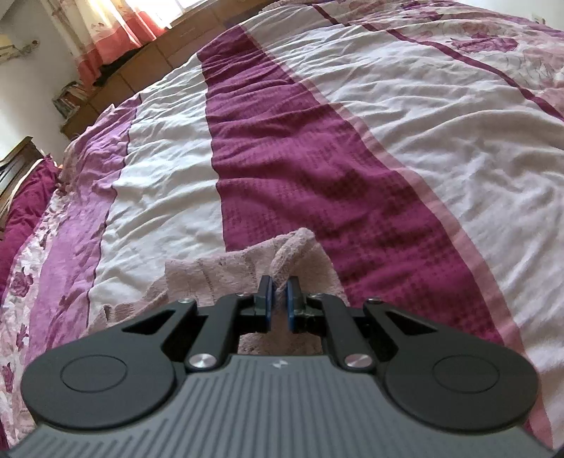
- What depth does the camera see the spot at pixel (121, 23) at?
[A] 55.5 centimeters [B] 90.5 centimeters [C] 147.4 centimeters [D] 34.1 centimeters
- [C] 147.4 centimeters
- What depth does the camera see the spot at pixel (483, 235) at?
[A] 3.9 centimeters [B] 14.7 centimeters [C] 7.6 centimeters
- [B] 14.7 centimeters
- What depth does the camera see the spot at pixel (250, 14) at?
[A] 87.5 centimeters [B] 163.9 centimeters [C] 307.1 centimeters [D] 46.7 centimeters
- [B] 163.9 centimeters
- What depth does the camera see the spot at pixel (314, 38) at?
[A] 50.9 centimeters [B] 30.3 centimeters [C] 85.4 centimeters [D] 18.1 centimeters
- [A] 50.9 centimeters
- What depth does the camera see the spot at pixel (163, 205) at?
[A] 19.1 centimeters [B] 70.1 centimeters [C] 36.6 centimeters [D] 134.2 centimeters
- [C] 36.6 centimeters
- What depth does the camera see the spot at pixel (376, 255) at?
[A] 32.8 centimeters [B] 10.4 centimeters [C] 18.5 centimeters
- [C] 18.5 centimeters
